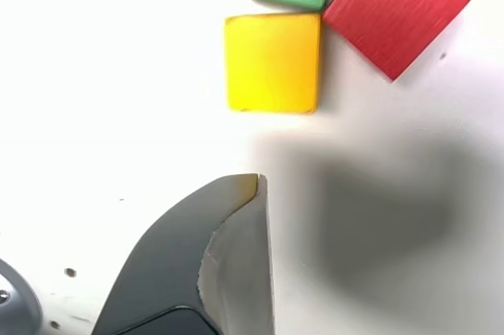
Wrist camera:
Question: How far apart are the red cube at column 390, row 11 and the yellow cube at column 271, row 47 in real space, point to point? A rough figure will do. Say it as you would aloud.
Answer: Two inches.

Question: check: width of the yellow cube at column 271, row 47 < 3.8 inches? (Y/N)
Answer: Y.

